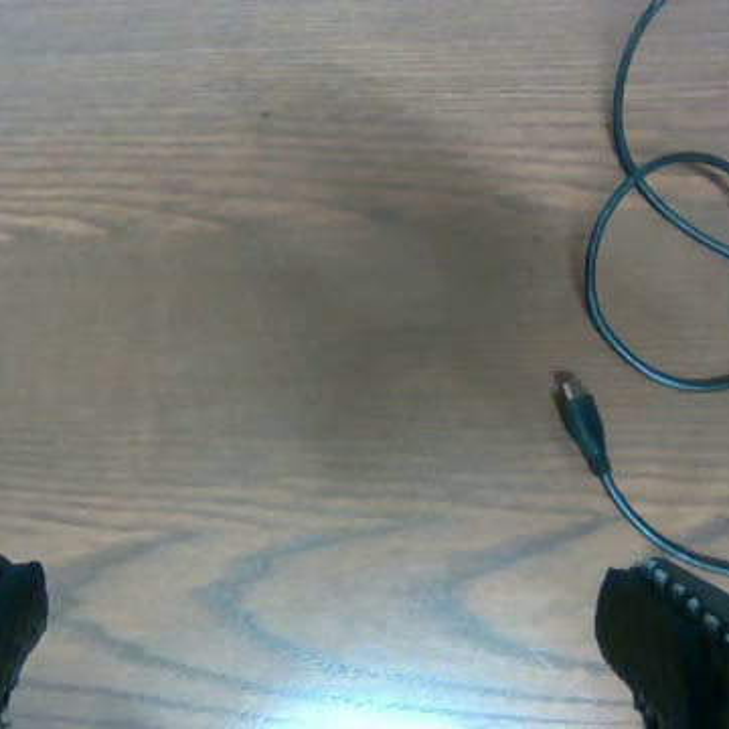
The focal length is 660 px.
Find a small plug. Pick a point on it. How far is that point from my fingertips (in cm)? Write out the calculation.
Where the fingertips would meet: pixel (320, 598), depth ≈ 9.5 cm
Small plug: pixel (576, 403), depth ≈ 35.2 cm
Forward = object depth - fingertip depth = 35.2 - 9.5 = 25.7 cm
Right of the fingertips ≈ 13.4 cm
Down from the fingertips ≈ -1.3 cm
Total distance = sqrt(forward^2 + right^2 + down^2) = sqrt(25.7^2 + 13.4^2 + (-1.3)^2) = 29.0 cm
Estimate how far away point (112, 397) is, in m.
0.377
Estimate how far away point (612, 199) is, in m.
0.390
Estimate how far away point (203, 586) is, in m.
0.343
